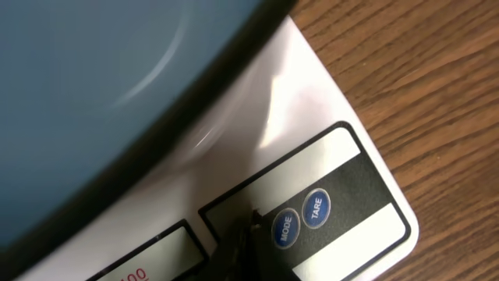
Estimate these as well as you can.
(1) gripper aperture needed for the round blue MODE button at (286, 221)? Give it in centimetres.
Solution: Approximately 1.1 centimetres.
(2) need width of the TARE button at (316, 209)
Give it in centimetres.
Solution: Approximately 1.1 centimetres.
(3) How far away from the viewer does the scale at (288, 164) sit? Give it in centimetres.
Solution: Approximately 9.8 centimetres.
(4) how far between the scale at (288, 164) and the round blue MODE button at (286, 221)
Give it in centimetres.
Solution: Approximately 2.2 centimetres.
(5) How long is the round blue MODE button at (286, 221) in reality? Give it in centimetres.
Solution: Approximately 1.5 centimetres.
